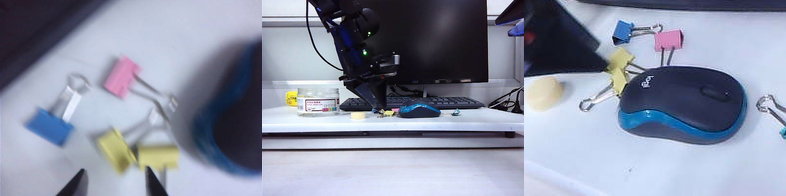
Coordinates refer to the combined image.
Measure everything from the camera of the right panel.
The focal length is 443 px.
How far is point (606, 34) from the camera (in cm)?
45.7
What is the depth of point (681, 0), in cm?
43.3
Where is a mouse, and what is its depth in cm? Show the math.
Location: (683, 103)
Endpoints: (619, 98), (746, 110)
Span in the image = √((746 - 619)² + (110 - 98)²) = 128 px
Physical span ≈ 9.5 cm
Depth = focal length · physical span / span in the image = 443 · 9.5 / 128 = 32.9 cm
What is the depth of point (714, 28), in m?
0.407
